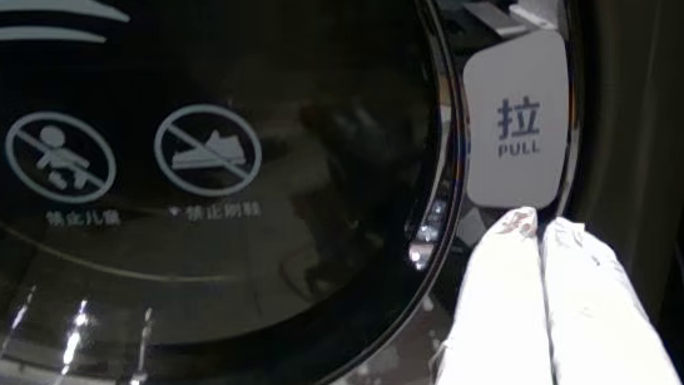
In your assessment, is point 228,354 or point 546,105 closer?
point 546,105

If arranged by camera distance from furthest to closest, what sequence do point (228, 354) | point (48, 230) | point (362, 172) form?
point (228, 354) > point (48, 230) > point (362, 172)

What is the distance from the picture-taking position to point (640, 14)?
1.219 ft

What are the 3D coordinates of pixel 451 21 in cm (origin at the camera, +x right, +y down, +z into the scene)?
(5.1, -7.7, 38.1)

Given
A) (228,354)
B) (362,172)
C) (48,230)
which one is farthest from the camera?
(228,354)

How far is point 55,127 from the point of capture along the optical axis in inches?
17.33

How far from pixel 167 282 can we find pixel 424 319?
0.501ft

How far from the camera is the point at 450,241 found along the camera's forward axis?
0.450 metres

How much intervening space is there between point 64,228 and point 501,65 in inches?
10.08

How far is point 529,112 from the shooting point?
0.402 m

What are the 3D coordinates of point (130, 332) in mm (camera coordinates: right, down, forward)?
(-129, 88, 526)

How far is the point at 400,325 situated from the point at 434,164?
11.4 centimetres

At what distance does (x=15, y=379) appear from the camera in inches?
21.65

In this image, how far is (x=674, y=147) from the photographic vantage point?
424mm

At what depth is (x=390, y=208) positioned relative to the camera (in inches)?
17.69

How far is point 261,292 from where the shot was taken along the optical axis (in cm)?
50.3

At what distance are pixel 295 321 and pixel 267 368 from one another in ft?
0.120

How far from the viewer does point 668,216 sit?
45.4 centimetres

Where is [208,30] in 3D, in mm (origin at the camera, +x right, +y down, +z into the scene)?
(-59, -73, 404)

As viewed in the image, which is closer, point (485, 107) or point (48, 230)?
point (485, 107)

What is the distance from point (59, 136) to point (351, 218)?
0.499 feet

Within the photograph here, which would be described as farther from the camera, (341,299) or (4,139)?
(341,299)

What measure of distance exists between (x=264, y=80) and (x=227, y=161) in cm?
5.2
